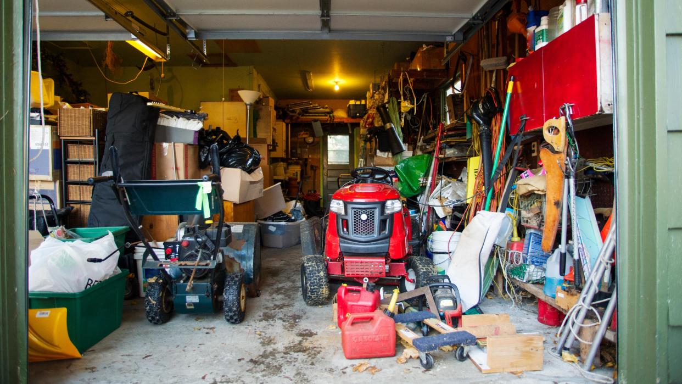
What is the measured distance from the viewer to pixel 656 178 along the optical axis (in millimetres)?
1689

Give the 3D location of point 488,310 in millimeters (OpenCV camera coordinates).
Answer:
(1116, 895, 3115)

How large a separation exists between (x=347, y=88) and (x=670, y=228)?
356 inches

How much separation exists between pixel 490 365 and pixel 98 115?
4.20 metres

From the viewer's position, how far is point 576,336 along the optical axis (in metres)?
2.19

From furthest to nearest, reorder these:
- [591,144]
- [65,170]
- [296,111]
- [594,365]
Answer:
[296,111] > [65,170] > [591,144] > [594,365]

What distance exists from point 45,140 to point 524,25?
177 inches

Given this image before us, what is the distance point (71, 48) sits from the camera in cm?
671

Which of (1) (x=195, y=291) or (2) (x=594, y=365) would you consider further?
(1) (x=195, y=291)

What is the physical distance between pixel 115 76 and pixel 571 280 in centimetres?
842

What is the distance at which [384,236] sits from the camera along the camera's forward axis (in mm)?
3188

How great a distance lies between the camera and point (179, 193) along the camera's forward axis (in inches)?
105

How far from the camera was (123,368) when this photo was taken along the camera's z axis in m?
2.26

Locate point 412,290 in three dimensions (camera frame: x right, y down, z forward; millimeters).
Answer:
(528, 730, 3068)

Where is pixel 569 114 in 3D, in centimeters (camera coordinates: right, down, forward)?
(138, -47, 249)

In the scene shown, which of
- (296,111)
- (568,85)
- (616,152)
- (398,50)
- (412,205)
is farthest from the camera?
(296,111)

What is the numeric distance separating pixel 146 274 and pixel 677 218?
11.4ft

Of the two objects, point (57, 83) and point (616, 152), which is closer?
point (616, 152)

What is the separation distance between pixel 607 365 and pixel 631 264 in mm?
803

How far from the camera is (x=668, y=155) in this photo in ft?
5.55

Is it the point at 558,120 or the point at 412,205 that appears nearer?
the point at 558,120

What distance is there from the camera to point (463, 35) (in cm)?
381

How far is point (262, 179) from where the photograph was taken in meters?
5.97
